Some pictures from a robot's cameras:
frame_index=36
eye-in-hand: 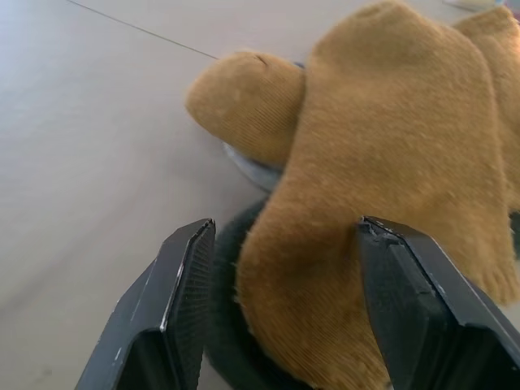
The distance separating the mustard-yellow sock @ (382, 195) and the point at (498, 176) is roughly 43 mm.
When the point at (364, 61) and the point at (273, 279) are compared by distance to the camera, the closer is the point at (273, 279).
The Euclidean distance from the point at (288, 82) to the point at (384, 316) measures 97 mm.
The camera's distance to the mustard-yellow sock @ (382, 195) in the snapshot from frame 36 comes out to 100 mm.
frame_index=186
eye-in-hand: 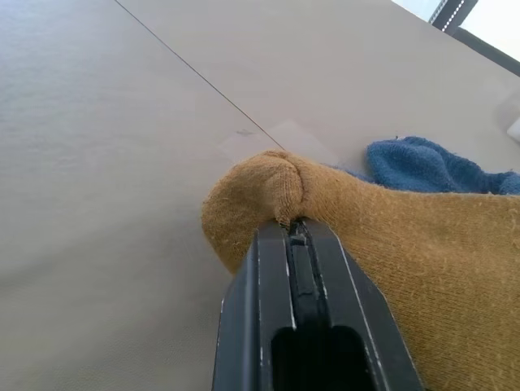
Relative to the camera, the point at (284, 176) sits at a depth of 95 mm.
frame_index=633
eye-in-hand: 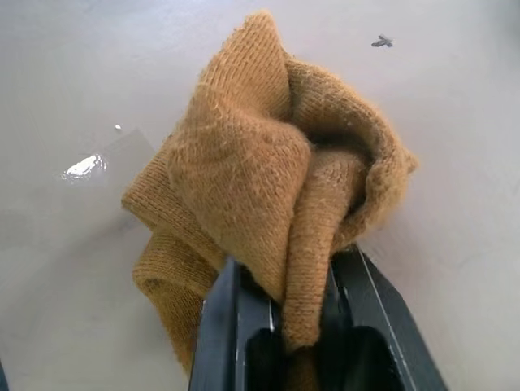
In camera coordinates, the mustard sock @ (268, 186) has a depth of 63 mm.
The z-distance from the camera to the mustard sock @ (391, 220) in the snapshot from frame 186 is 108 mm.
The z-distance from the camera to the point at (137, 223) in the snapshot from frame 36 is 136 mm.
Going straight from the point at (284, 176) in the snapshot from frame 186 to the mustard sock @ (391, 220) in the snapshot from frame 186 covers 42 mm.
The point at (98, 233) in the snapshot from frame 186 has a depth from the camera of 122 mm.
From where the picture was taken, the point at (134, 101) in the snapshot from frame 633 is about 124 mm away.
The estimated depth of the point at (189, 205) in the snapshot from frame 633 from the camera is 75 mm.
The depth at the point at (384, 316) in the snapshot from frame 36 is 76 mm.
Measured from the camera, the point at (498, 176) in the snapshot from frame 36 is 106 mm away.
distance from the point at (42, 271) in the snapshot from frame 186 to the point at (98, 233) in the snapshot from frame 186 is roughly 22 mm
